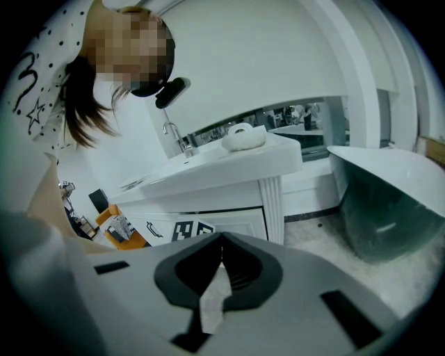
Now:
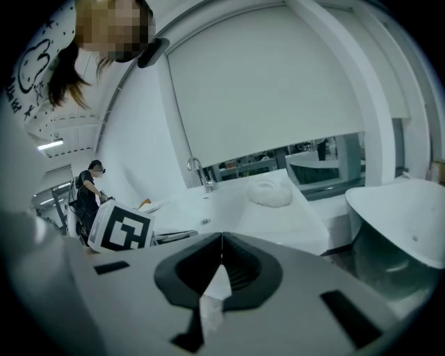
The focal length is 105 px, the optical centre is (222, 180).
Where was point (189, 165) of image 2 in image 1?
[165, 129]
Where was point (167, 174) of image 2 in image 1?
[148, 147]
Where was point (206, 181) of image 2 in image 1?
[185, 147]
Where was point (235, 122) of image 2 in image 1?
[212, 86]
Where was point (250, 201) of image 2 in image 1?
[226, 152]
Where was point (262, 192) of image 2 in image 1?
[235, 137]
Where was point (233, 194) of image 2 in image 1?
[212, 152]
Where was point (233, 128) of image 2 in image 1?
[210, 93]
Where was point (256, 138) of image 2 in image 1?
[234, 100]
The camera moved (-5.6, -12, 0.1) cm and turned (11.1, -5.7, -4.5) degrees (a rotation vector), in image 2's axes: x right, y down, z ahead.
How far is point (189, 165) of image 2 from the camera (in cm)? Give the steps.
Same point in image 1: (165, 129)
Lens distortion: too large to triangulate
Depth ≈ 58.4 cm
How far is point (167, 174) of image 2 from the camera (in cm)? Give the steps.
Same point in image 1: (148, 147)
Lens distortion: too large to triangulate
Depth ≈ 94.5 cm
